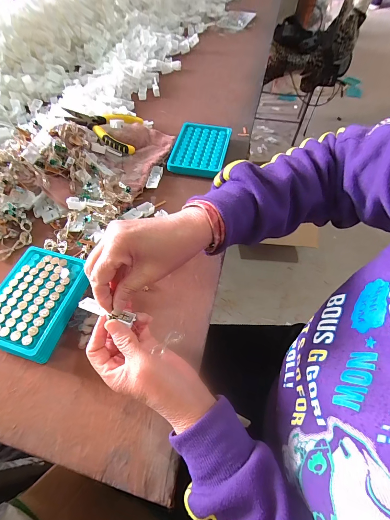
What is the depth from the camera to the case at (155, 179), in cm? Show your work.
Opposite edges: (159, 165), (150, 189)
Physical size across the line of sight ≈ 4.5 cm
Apparent size = sqrt((159 - 150)^2 + (189 - 165)^2) = 26 px
Focal length ≈ 250 px
Distance from the camera = focal length * physical size / apparent size = 250 * 4.5 / 26 = 43.3 cm
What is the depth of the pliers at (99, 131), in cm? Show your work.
Opposite edges: (63, 108), (134, 153)
Physical size across the line of sight ≈ 16.2 cm
Apparent size = sqrt((134 - 63)^2 + (153 - 108)^2) = 84 px
Distance from the camera = focal length * physical size / apparent size = 250 * 16.2 / 84 = 48.2 cm
